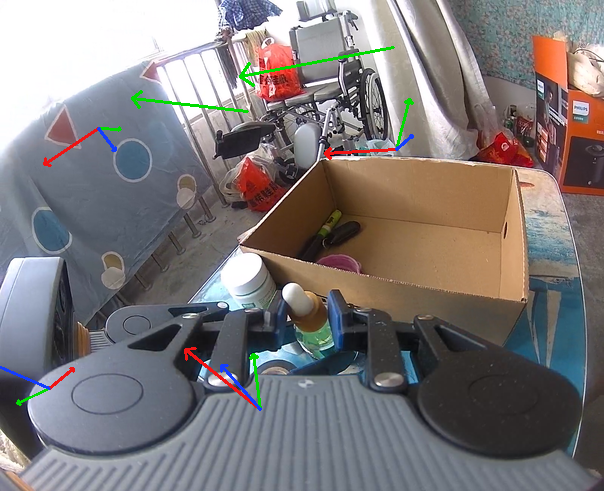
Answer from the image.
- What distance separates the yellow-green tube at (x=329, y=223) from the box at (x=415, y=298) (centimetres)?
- 26.9 centimeters
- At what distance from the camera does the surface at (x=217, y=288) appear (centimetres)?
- 47.0 centimeters
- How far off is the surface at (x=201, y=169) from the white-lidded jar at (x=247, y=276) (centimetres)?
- 145.6 centimeters
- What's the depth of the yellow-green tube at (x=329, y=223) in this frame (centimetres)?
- 49.1 centimeters
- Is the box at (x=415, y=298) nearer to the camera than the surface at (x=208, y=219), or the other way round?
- The box at (x=415, y=298)
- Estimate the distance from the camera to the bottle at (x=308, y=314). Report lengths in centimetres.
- 13.3 centimeters
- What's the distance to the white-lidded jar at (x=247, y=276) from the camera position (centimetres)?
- 30.6 centimeters
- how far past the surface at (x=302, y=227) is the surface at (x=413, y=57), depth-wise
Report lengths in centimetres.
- 58.3 centimeters
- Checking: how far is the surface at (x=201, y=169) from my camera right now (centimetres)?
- 158.0 centimeters
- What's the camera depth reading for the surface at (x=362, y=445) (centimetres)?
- 3.8 centimeters
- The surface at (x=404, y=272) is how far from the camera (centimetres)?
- 38.3 centimeters
